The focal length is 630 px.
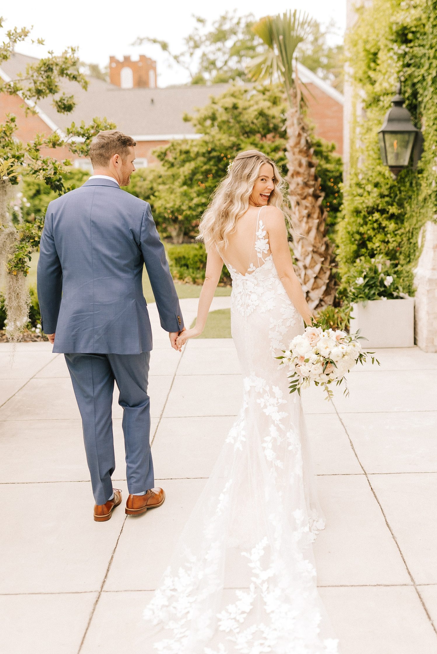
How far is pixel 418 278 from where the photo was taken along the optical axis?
760 cm

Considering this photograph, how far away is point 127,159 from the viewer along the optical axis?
3.43 metres

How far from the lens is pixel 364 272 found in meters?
7.90

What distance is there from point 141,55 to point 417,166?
1188 inches

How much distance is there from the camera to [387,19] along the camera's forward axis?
7.79 meters

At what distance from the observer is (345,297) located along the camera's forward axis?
9001 millimetres

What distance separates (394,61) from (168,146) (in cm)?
937

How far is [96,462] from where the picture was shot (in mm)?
3474

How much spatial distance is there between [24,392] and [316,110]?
17.7 meters

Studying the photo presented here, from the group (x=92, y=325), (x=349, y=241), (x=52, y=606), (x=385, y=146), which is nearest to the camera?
(x=52, y=606)

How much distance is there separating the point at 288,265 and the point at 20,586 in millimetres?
2043

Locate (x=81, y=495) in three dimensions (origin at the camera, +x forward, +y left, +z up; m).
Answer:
(3.90, 0.85, -1.04)

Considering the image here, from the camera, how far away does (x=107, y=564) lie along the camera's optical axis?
122 inches

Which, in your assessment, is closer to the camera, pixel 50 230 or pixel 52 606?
pixel 52 606

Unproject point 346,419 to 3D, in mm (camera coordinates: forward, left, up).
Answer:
(5142, -1039, -749)

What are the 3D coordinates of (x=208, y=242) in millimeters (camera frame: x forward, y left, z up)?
(3449, 54, 457)

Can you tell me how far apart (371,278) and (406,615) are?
18.2 feet

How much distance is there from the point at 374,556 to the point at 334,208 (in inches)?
493

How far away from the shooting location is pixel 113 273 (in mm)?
3266

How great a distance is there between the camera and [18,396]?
239 inches

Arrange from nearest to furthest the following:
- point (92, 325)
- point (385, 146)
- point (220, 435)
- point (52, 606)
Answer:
1. point (52, 606)
2. point (92, 325)
3. point (220, 435)
4. point (385, 146)

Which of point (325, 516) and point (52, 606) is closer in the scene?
point (52, 606)

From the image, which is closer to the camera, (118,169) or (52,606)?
(52,606)
